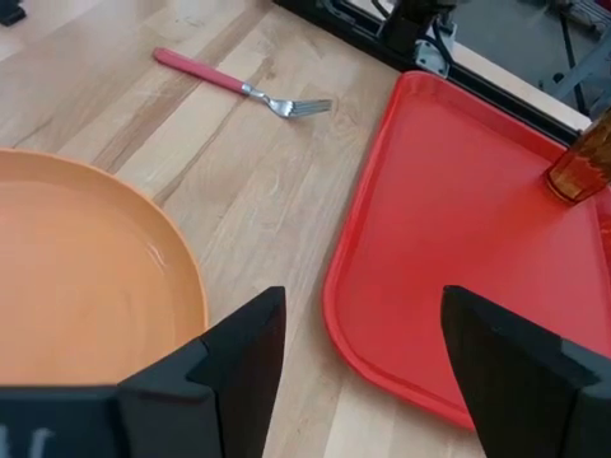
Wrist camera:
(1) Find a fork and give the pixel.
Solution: (237,83)
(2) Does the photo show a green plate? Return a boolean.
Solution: False
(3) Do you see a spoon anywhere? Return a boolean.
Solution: False
